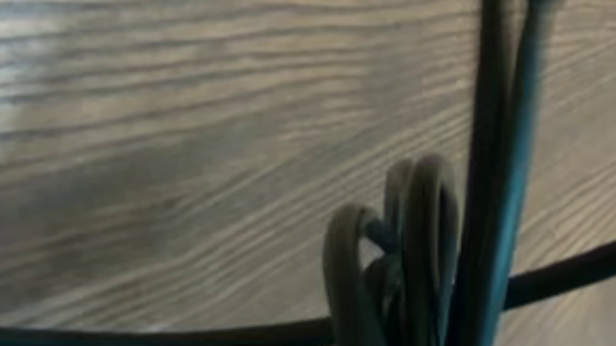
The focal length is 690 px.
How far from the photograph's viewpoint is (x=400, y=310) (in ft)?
0.305

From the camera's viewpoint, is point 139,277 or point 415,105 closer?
point 139,277

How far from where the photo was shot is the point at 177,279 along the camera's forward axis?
249 millimetres

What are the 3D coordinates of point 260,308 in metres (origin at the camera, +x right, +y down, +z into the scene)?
(-0.018, 0.053, 0.274)

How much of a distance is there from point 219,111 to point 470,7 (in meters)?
0.178

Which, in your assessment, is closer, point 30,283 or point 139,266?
point 30,283

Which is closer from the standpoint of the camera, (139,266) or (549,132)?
(139,266)

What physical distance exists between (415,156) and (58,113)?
0.570 ft

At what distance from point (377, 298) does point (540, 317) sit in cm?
37.5

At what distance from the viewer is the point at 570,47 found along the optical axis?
46.1cm

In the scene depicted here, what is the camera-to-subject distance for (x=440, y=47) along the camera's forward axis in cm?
35.4

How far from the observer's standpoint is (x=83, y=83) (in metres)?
0.227

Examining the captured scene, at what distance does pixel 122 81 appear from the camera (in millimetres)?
235

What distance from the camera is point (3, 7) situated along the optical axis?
0.211 meters

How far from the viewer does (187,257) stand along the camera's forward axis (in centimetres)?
25.1

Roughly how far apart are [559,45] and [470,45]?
0.109 metres

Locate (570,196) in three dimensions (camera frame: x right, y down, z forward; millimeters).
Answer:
(183, 16, 460)

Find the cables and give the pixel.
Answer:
(442, 293)
